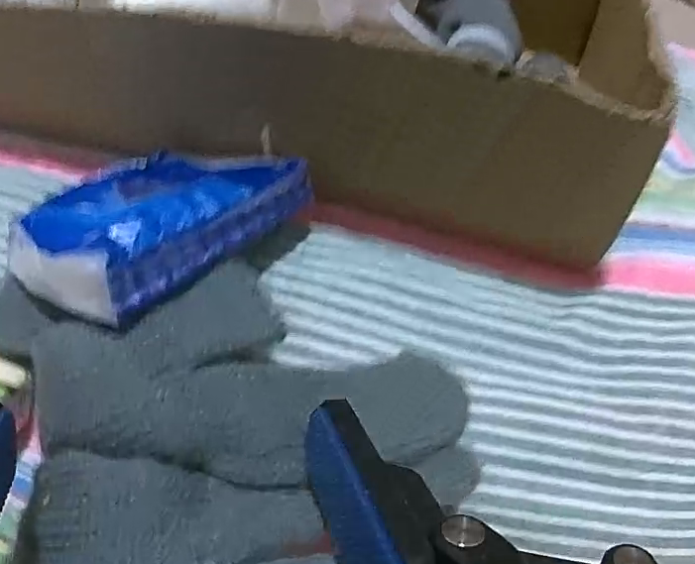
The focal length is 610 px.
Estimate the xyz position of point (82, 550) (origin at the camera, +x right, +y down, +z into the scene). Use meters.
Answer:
(-0.050, 0.055, 0.106)

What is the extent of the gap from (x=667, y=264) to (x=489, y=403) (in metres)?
0.084

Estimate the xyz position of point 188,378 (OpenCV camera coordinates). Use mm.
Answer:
(-33, 21, 126)

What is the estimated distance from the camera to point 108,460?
118 millimetres

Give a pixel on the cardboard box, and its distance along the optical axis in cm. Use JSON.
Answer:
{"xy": [290, 118], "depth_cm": 16.5}

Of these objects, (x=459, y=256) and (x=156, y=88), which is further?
(x=459, y=256)

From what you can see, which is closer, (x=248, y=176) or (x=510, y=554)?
(x=510, y=554)

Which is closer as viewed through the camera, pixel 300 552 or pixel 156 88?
pixel 300 552

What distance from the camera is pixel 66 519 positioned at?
0.361 ft

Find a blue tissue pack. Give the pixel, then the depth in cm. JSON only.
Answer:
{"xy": [160, 236], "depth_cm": 13.0}

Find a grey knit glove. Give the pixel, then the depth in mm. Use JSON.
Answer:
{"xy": [199, 487], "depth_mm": 119}

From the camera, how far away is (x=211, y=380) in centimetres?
12.7

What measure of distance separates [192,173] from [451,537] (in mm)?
120

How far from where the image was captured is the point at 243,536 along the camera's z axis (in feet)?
0.360

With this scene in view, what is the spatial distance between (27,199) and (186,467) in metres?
0.122

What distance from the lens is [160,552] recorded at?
4.17 inches

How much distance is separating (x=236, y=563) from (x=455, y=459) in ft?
0.196

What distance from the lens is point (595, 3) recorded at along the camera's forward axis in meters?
0.222

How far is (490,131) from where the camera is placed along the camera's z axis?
151mm

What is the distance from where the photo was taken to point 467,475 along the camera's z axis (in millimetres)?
140
